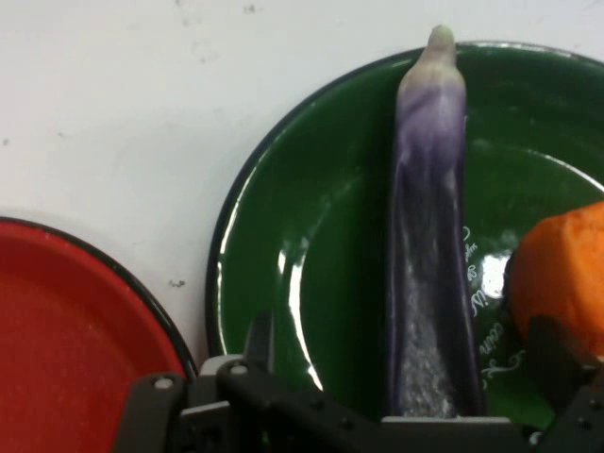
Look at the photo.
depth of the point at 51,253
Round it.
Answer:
24 centimeters
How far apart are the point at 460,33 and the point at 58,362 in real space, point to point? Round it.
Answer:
24 centimeters
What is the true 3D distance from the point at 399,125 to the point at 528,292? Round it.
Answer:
8 centimeters
